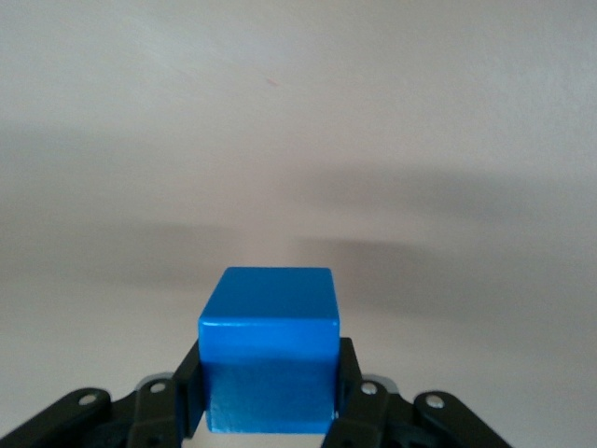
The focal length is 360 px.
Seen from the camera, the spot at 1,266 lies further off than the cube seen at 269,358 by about 0.173 m.
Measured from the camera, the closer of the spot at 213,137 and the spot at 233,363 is the spot at 233,363.
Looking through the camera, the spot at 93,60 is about 0.247 m away.
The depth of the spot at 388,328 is 0.305 m.
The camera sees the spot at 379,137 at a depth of 0.257 m.
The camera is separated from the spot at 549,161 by 0.258 m.
